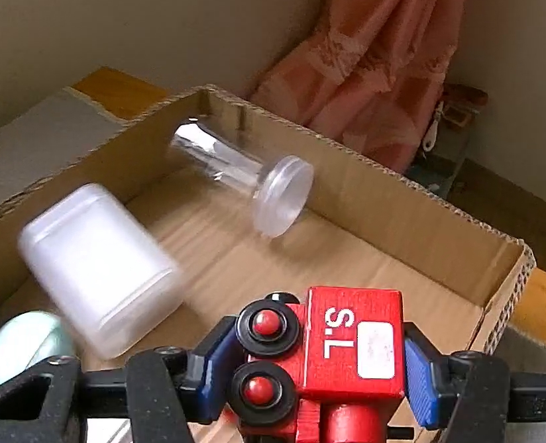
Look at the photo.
The range from the camera to the red toy train at x=336, y=357 is 121 millimeters.
The surface at x=115, y=122 appears at a camera distance of 422 millimeters.
The surface at x=35, y=7 and the surface at x=484, y=161 differ in depth, and the closer of them is the surface at x=35, y=7.
The z-distance from the camera to the surface at x=511, y=98 is 1031 millimeters.
